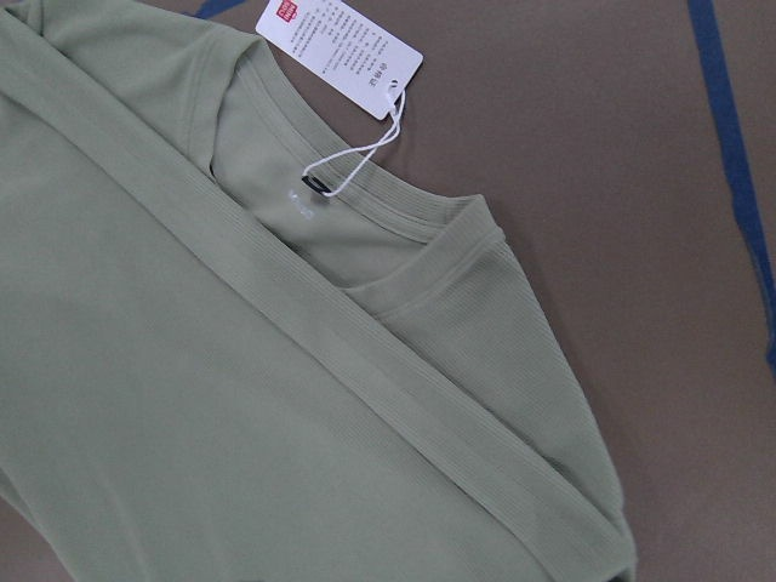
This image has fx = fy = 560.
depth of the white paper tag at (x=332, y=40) 12.2 inches.
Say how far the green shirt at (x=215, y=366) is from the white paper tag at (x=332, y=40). 7.9 inches.
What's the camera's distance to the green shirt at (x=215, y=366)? 13.4 inches.
